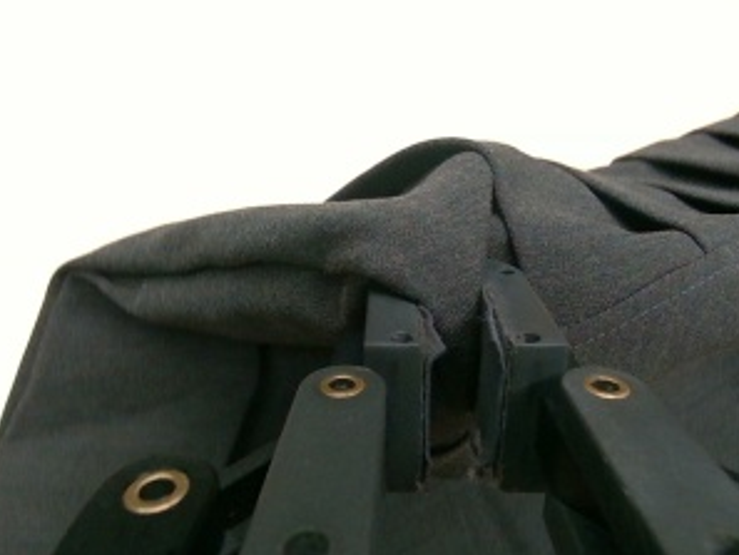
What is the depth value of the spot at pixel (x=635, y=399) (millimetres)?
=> about 69mm
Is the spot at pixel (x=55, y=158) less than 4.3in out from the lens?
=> nope
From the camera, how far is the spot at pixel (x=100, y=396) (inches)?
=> about 6.4in
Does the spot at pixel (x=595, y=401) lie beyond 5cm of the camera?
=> yep
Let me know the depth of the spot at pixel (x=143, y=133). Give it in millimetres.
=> about 255mm
